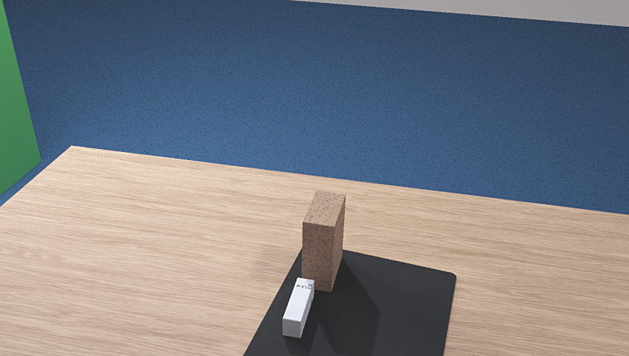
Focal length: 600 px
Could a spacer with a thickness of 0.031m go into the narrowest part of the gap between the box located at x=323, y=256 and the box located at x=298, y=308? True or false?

false

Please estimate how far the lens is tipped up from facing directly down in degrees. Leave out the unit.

59

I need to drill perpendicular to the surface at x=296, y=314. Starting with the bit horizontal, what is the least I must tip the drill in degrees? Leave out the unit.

90

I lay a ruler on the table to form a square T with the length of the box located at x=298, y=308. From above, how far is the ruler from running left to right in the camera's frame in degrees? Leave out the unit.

11

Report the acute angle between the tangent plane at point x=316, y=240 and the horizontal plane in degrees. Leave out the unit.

90

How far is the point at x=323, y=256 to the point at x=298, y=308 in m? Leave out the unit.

0.085

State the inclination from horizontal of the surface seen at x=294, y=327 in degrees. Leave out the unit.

90

